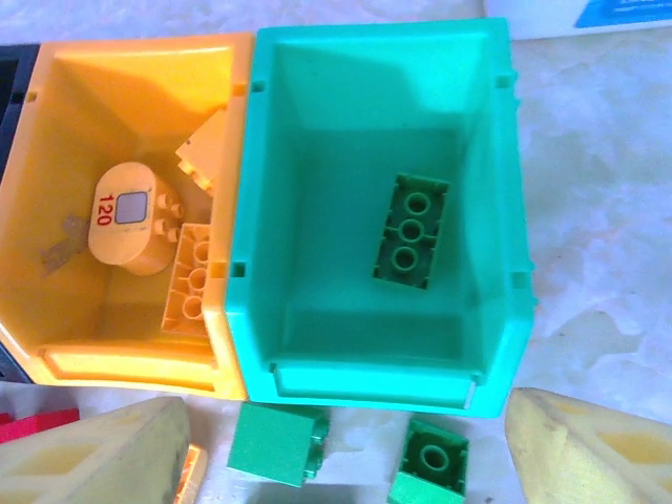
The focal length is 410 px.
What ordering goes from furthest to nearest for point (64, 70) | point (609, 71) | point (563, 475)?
1. point (609, 71)
2. point (64, 70)
3. point (563, 475)

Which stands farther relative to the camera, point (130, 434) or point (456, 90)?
point (456, 90)

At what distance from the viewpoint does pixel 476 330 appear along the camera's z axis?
20.2 cm

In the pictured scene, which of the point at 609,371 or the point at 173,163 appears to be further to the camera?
the point at 173,163

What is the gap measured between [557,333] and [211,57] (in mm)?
236

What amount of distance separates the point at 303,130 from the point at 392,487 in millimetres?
209

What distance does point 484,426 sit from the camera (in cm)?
21.6

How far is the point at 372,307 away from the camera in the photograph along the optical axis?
23.7 centimetres

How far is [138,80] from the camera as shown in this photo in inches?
9.02

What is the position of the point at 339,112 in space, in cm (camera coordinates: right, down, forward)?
(0.0, -8.6, 25.1)

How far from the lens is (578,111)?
0.831ft

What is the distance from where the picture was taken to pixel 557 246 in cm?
23.5

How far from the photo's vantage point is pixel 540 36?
10.27 inches

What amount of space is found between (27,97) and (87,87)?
32mm

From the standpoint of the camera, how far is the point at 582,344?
0.220m

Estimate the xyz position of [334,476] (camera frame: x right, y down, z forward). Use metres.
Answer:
(-0.002, 0.121, 0.219)

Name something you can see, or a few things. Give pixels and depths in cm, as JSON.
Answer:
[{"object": "green bin", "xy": [368, 383], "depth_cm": 19.1}]

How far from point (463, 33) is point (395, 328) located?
0.154m
